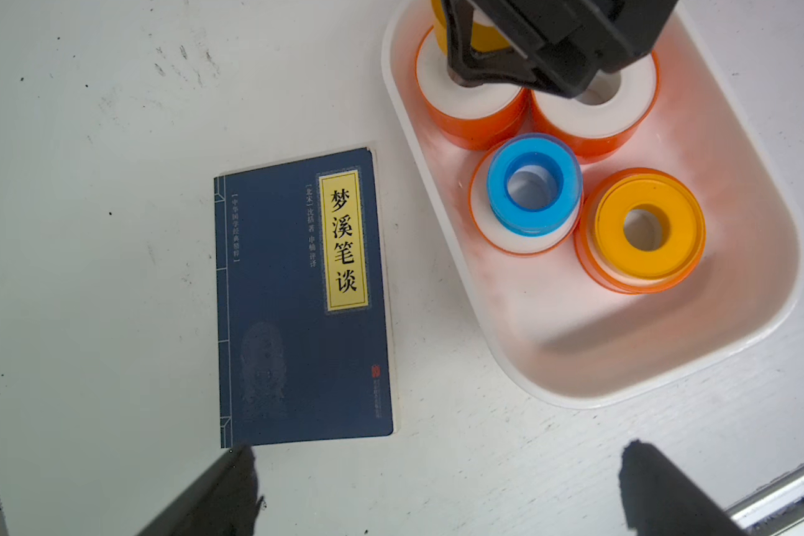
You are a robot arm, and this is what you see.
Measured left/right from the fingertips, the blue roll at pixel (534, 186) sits 5 centimetres to the right.
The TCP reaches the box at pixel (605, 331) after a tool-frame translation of 10 centimetres to the right, 9 centimetres down and 15 centimetres forward.
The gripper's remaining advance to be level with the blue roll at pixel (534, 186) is 18 centimetres.
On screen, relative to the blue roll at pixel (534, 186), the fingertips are lower.
